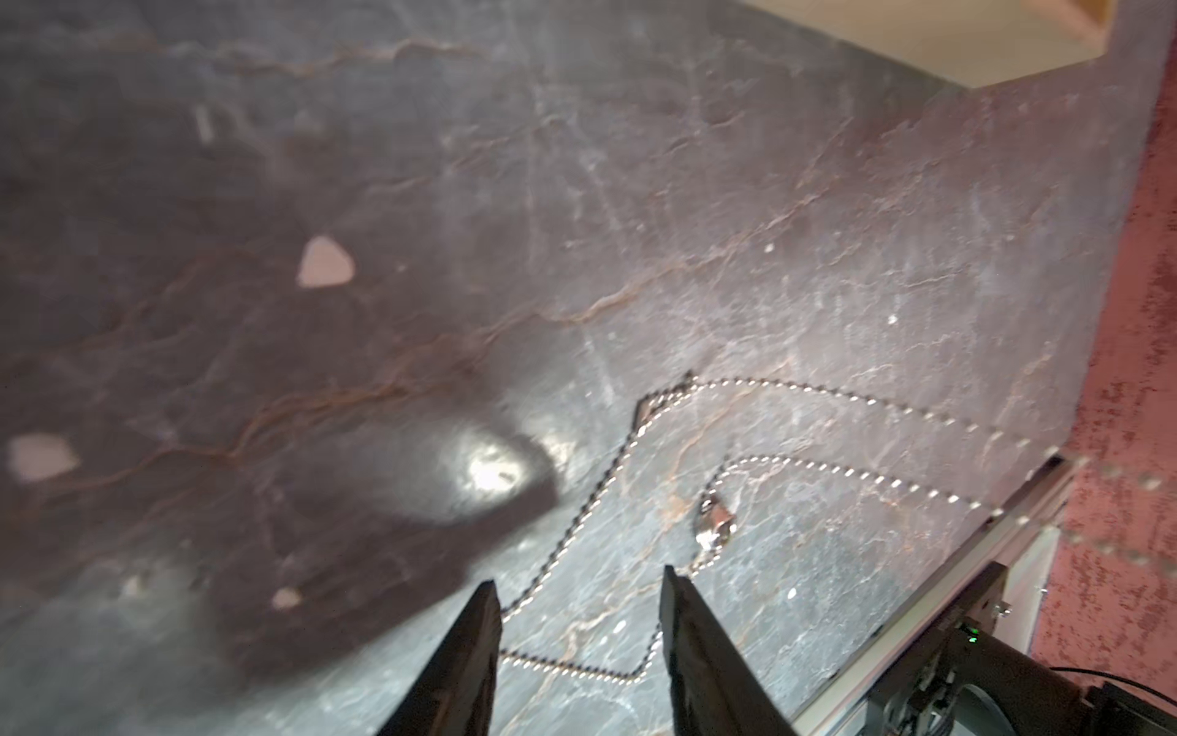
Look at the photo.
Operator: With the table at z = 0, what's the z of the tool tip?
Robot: 0.022 m
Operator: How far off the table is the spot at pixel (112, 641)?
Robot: 0.000 m
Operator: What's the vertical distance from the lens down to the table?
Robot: 0.092 m
